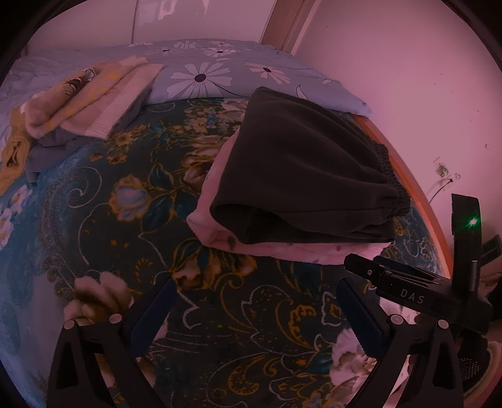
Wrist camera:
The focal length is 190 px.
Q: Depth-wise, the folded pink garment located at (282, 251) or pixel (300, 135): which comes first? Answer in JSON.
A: {"result": "pixel (300, 135)"}
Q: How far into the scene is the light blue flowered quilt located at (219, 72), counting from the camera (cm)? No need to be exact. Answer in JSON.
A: {"result_cm": 35}
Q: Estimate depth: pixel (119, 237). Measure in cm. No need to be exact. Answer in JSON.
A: {"result_cm": 19}
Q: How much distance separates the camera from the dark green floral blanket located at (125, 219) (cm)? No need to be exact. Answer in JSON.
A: {"result_cm": 20}
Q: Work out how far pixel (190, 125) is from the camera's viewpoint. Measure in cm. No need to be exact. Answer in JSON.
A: {"result_cm": 31}
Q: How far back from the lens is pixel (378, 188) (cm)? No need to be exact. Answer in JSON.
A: {"result_cm": 16}
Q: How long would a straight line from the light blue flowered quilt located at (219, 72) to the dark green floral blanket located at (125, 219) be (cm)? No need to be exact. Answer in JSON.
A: {"result_cm": 38}
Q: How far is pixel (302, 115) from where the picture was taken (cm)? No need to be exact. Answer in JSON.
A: {"result_cm": 17}
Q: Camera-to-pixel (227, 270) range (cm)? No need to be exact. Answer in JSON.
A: {"result_cm": 21}
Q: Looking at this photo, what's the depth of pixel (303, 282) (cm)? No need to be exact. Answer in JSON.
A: {"result_cm": 22}
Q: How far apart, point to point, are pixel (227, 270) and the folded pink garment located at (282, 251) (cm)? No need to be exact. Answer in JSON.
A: {"result_cm": 6}
